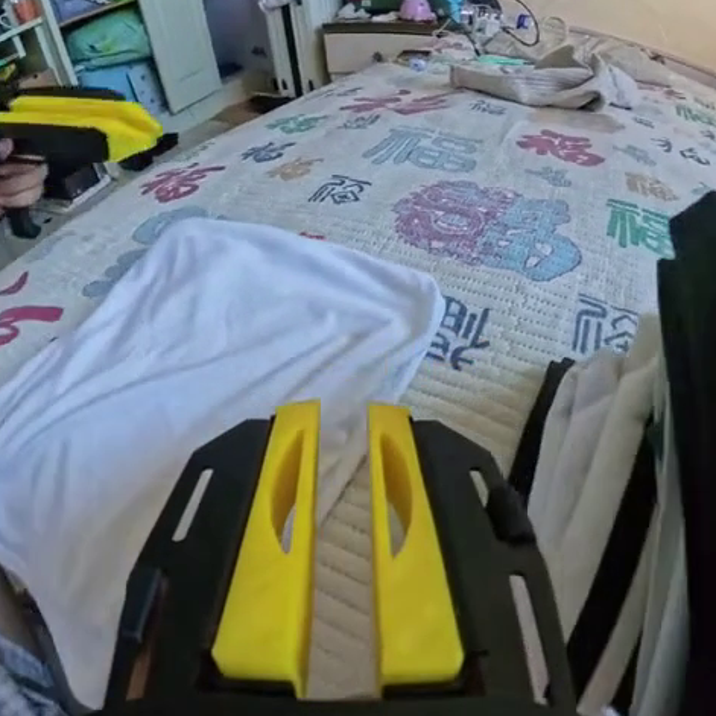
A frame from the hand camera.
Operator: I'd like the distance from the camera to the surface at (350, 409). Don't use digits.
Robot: thirty-one centimetres
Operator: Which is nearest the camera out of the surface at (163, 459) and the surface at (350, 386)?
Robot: the surface at (163, 459)
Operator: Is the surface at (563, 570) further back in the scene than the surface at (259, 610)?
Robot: yes
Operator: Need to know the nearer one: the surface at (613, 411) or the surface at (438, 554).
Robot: the surface at (438, 554)
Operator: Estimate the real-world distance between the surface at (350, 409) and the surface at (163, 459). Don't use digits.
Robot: fourteen centimetres
